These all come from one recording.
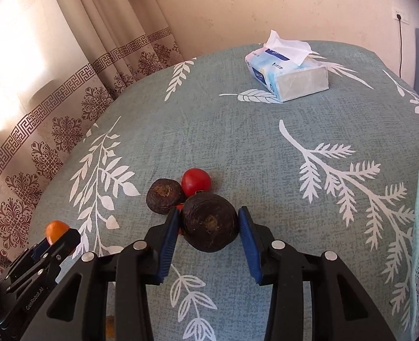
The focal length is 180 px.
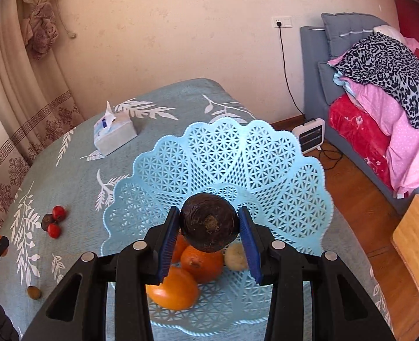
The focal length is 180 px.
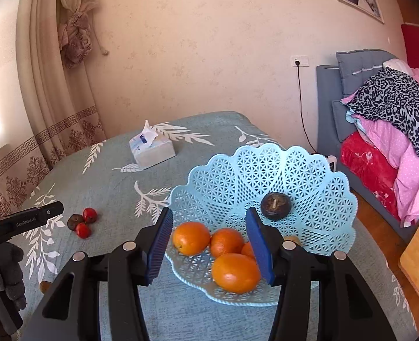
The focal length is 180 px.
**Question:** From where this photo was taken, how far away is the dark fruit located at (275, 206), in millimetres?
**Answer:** 201 millimetres

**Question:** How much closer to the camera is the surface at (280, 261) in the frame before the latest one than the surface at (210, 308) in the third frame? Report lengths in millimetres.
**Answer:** 74 millimetres

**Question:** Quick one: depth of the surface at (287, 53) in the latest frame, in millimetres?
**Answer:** 1050 millimetres

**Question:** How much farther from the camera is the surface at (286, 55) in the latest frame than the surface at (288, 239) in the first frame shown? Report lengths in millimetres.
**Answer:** 935 millimetres

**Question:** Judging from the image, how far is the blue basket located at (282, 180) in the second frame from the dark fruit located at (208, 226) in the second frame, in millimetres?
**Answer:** 101 millimetres

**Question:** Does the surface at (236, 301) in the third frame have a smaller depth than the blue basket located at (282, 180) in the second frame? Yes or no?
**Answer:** yes

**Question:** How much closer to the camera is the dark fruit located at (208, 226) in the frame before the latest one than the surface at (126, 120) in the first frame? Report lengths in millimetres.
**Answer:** 257 millimetres

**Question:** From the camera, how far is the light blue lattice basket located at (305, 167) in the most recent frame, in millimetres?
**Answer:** 221 millimetres

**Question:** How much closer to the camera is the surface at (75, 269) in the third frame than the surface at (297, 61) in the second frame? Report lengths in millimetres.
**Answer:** 1058 millimetres

